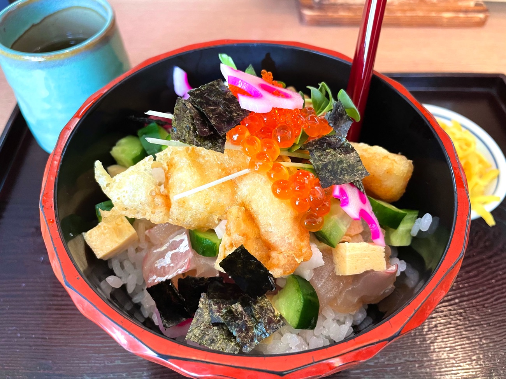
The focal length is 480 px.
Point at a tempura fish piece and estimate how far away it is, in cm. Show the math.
Pixel: (274, 224)
Opposite edges: (248, 174), (296, 267)
Size in pixels = sqrt((296 - 248)^2 + (267 - 174)^2) = 105 px
Real size ≈ 4.4 cm
Depth = focal length * real size / size in pixels = 480 * 4.4 / 105 = 20.1 cm
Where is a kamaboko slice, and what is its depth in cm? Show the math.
Pixel: (260, 92)
Opposite edges: (221, 71), (300, 109)
Size in pixels = sqrt((300 - 221)^2 + (109 - 71)^2) = 88 px
Real size ≈ 3.9 cm
Depth = focal length * real size / size in pixels = 480 * 3.9 / 88 = 21.3 cm
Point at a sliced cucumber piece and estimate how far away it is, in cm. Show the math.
Pixel: (298, 303)
Opposite edges: (288, 277), (308, 328)
Size in pixels = sqrt((308 - 288)^2 + (328 - 277)^2) = 55 px
Real size ≈ 2.3 cm
Depth = focal length * real size / size in pixels = 480 * 2.3 / 55 = 20.1 cm
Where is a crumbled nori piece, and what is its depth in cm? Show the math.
Pixel: (243, 315)
Opposite edges: (208, 291), (271, 333)
Size in pixels = sqrt((271 - 208)^2 + (333 - 291)^2) = 76 px
Real size ≈ 3.0 cm
Depth = focal length * real size / size in pixels = 480 * 3.0 / 76 = 18.9 cm
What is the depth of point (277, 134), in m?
0.21
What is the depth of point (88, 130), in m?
0.24
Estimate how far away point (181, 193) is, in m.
0.20
